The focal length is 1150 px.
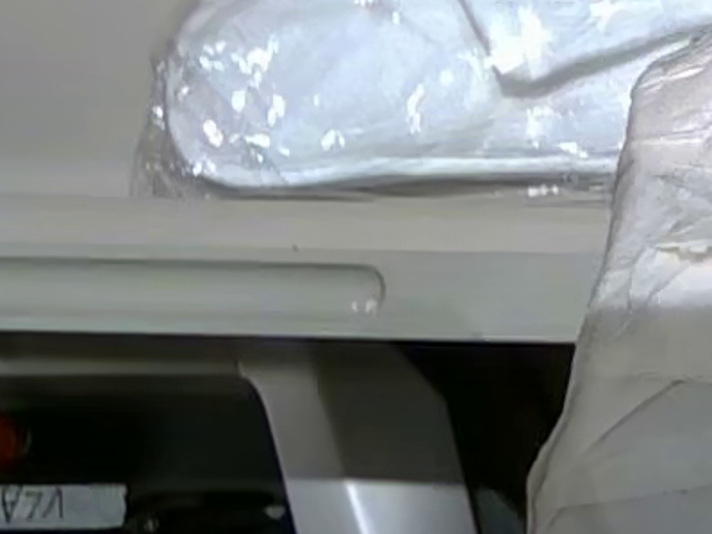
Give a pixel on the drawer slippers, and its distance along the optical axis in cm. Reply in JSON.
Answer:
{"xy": [536, 27], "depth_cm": 40.5}

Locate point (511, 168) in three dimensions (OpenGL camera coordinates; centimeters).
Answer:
(5.6, 3.5, -41.5)

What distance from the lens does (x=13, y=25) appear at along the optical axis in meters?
0.503

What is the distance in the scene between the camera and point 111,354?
0.636m

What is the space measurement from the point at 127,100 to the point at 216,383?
0.178 metres

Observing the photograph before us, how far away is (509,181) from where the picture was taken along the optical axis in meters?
0.425

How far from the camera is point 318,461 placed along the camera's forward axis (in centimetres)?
59.7

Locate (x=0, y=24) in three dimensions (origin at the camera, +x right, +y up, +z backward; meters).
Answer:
(-0.138, 0.099, -0.505)

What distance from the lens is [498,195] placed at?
0.427m

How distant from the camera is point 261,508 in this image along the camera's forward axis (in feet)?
1.997

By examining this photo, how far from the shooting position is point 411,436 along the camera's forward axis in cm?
59.6

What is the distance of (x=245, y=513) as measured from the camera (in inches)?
24.09
